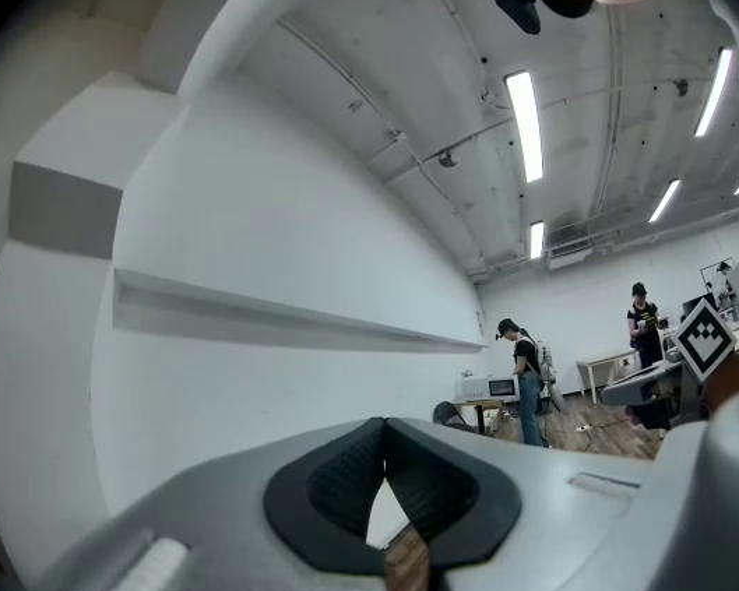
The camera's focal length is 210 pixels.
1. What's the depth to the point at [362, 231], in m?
1.525
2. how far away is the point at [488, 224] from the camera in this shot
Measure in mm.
3150
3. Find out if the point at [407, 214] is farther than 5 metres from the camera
No.
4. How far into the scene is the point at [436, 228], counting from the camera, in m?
3.026
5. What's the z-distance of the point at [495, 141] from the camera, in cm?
189.9
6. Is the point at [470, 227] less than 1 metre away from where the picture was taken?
No.
